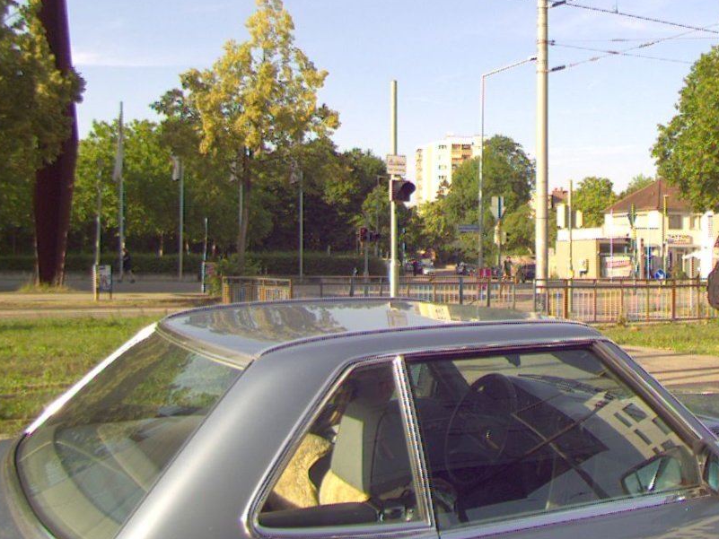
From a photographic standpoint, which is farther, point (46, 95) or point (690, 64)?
point (690, 64)

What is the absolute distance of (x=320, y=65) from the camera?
1248 inches

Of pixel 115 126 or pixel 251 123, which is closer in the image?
pixel 251 123

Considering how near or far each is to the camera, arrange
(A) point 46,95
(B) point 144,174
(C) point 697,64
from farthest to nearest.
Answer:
(B) point 144,174 > (C) point 697,64 > (A) point 46,95

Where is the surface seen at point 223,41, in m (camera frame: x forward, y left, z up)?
(32.53, 4.86, 7.98)

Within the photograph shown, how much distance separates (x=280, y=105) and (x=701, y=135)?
3080cm

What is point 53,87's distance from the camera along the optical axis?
1076 inches

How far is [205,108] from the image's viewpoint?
30111mm

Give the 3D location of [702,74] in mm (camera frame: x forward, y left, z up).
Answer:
(53394, -21566, 11729)

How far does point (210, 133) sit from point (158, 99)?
2.00 metres

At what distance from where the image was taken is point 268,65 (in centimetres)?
3338

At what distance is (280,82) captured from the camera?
3258 cm

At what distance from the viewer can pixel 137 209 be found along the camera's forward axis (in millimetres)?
64838

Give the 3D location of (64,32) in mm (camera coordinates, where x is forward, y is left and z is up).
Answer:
(37572, 12092, 9439)

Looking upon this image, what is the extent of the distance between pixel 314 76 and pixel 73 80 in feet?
26.9

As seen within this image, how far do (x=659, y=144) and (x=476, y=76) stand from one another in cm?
2420

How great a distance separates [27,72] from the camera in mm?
27213

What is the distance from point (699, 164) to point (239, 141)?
101 ft

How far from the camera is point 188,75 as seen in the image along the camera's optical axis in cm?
3064

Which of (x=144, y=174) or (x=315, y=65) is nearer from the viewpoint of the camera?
(x=315, y=65)

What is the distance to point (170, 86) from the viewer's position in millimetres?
31281

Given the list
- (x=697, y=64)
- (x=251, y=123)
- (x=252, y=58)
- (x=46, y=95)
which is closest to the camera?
(x=46, y=95)

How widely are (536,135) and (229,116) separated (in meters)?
12.7
